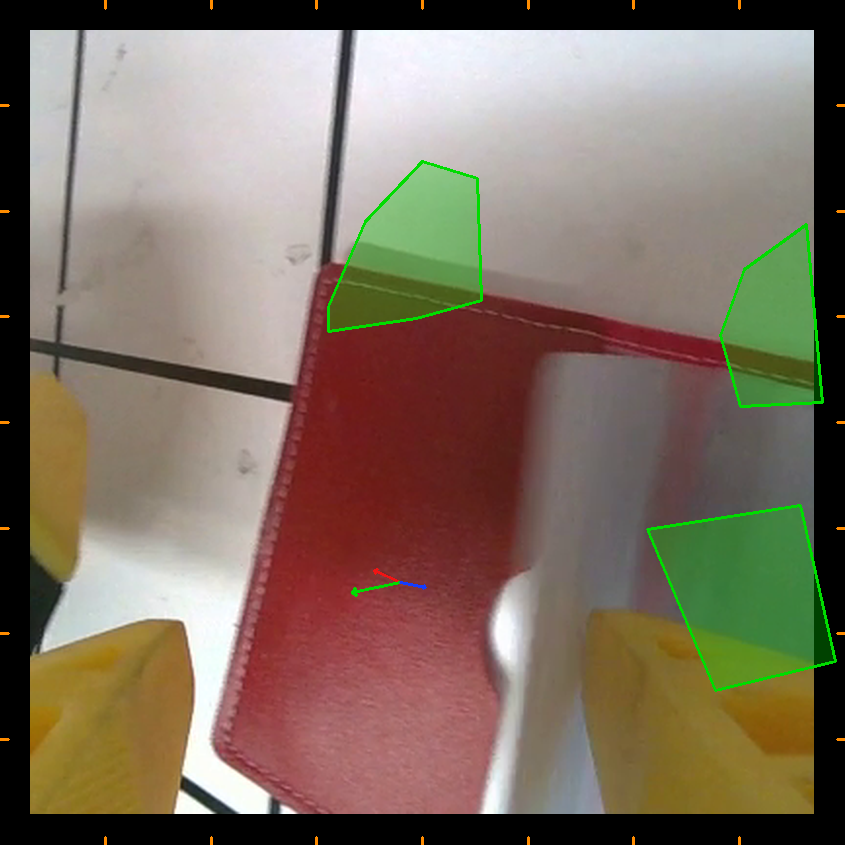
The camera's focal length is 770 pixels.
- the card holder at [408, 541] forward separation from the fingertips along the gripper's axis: 4.4 cm
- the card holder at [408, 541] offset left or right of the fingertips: right: 0.6 cm
